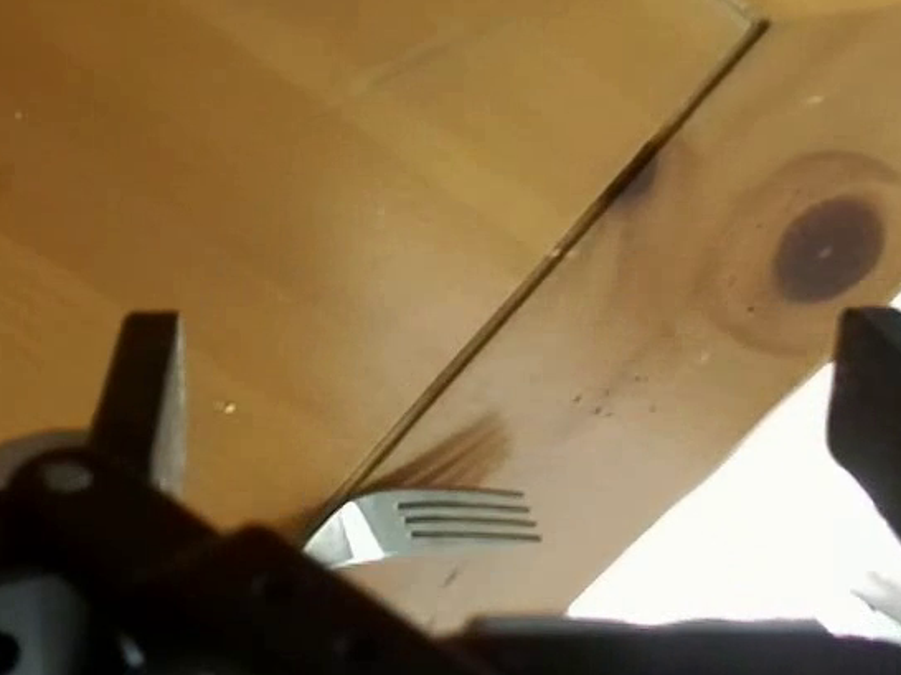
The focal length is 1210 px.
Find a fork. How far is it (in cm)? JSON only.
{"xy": [436, 523], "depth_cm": 33.3}
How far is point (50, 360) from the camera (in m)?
0.322
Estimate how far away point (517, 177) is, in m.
0.300
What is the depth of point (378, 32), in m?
0.287
